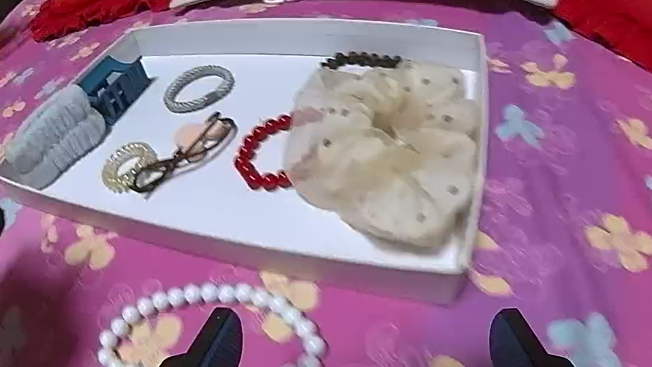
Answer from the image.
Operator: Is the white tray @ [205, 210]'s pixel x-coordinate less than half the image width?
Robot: yes
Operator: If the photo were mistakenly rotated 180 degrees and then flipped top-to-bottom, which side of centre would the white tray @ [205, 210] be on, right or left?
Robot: right
